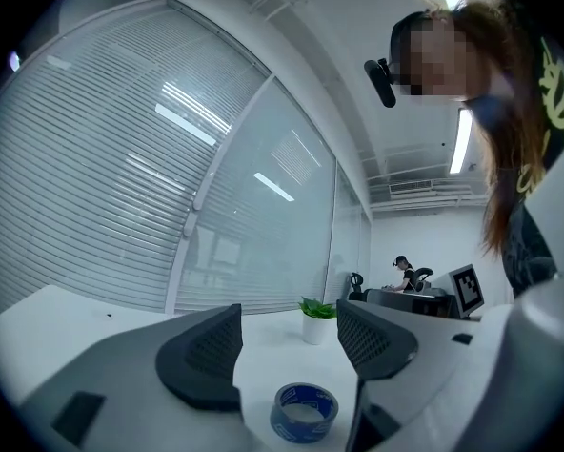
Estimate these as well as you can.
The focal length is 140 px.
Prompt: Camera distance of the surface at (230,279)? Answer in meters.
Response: 0.554 m

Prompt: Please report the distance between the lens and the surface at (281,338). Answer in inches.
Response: 15.9 in

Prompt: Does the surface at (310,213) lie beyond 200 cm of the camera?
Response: no

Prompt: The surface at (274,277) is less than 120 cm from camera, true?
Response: yes

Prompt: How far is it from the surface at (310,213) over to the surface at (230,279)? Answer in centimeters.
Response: 70.9 cm

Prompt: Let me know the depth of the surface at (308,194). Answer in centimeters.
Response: 102.8 cm

